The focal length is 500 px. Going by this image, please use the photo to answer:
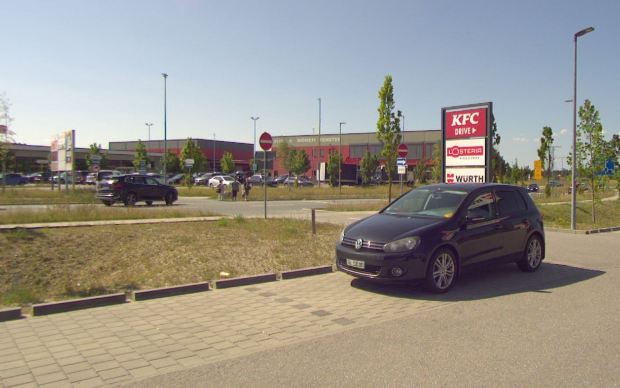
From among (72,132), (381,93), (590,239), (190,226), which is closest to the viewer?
(590,239)

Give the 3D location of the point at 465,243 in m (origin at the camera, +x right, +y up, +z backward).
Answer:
(2.24, -0.68, -7.12)

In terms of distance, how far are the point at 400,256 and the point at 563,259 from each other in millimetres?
4808

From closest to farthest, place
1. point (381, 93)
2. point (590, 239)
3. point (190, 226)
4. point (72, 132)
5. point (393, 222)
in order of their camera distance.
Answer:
1. point (393, 222)
2. point (590, 239)
3. point (190, 226)
4. point (381, 93)
5. point (72, 132)

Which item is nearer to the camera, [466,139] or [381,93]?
[466,139]

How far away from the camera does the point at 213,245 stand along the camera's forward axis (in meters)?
11.4

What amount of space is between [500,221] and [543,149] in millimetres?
38930

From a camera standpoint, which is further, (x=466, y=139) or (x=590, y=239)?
(x=466, y=139)

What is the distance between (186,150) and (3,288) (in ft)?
126

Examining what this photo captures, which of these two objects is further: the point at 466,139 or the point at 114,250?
the point at 466,139

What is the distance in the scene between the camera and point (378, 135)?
27.6 meters

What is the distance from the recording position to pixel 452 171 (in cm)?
2085

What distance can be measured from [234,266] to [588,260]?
262 inches

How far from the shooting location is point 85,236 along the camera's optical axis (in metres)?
13.1

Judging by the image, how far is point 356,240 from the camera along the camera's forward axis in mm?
7142

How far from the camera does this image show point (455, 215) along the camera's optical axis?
7.21 metres

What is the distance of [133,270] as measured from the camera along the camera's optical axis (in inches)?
419

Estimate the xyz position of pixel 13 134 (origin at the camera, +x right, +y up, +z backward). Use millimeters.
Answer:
(-20039, 3925, -35608)

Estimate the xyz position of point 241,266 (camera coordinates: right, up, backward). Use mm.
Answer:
(-1208, -1237, -9092)

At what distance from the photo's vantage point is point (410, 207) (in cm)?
846

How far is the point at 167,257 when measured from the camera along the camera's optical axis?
11081 millimetres

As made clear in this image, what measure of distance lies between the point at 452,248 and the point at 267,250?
4.53 m

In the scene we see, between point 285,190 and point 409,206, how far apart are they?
4018 cm
